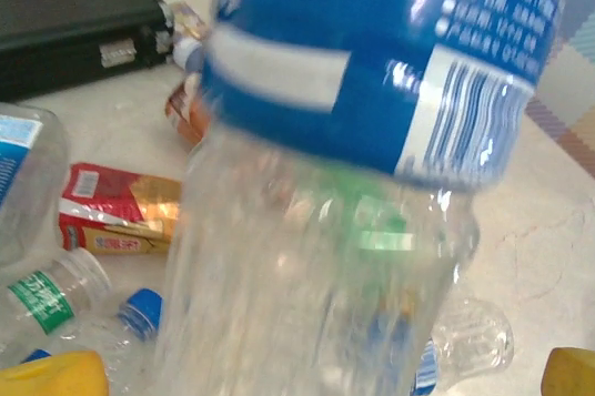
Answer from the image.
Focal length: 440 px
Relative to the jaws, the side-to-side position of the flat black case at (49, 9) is 24 centimetres left.
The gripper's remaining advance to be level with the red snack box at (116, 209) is 20 centimetres.
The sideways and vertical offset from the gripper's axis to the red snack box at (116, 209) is 14 centimetres left and 6 centimetres down.
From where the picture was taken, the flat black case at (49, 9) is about 38 centimetres away.
